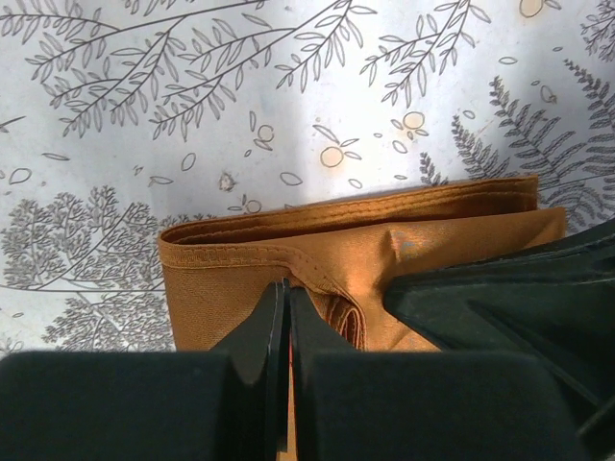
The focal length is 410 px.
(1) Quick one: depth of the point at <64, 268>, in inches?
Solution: Depth: 6.2 in.
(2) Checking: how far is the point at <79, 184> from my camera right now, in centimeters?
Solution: Estimated at 14.7 cm.
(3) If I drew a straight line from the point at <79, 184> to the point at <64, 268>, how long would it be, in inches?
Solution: 1.4 in
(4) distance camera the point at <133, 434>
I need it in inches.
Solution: It's 1.2 in away.
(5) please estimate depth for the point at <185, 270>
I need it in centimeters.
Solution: The depth is 15.7 cm.
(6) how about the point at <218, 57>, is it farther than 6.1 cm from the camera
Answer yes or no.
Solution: Yes.
